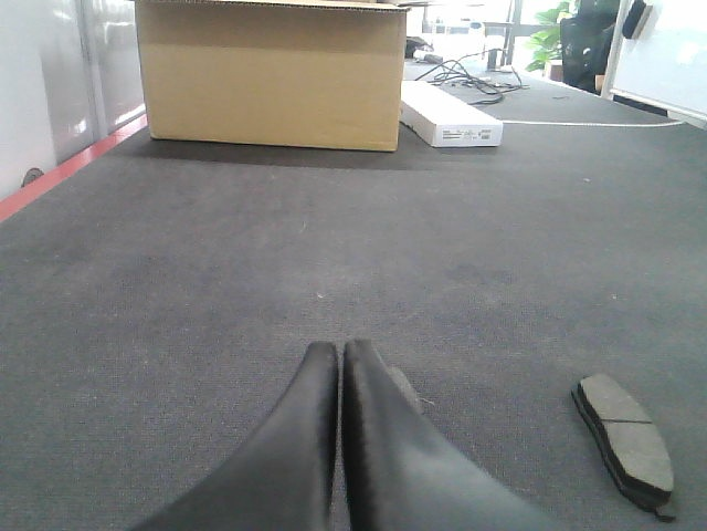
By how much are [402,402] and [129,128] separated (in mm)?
1141

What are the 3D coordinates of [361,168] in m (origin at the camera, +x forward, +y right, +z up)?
(0.897, 0.038, 0.121)

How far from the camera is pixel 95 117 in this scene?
104.1 centimetres

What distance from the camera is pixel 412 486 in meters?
0.070

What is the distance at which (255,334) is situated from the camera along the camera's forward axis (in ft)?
1.442

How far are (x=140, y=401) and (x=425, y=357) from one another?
0.677 ft

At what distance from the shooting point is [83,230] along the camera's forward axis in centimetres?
62.2

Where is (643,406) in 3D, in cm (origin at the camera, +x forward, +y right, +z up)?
(37.9, 21.0, -11.3)

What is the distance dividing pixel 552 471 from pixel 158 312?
32.2 centimetres

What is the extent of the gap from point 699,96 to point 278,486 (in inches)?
63.98

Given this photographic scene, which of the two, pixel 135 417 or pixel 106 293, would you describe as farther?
pixel 106 293

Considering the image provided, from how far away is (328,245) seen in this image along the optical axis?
608 millimetres

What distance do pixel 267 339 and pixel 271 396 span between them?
0.227ft

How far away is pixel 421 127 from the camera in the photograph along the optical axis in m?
1.120

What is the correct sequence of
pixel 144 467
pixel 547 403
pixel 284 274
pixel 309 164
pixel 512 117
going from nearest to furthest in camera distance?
pixel 144 467 → pixel 547 403 → pixel 284 274 → pixel 309 164 → pixel 512 117

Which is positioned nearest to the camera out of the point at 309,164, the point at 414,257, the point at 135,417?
the point at 135,417

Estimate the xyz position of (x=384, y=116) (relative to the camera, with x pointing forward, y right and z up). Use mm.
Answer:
(973, 82, 223)

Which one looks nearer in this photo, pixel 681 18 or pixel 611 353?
pixel 611 353

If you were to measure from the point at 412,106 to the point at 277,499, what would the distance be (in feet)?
3.865

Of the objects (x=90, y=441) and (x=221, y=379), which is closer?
(x=90, y=441)

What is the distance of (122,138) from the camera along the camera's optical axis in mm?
1034

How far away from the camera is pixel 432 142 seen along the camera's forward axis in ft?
3.455

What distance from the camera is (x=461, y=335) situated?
449 millimetres
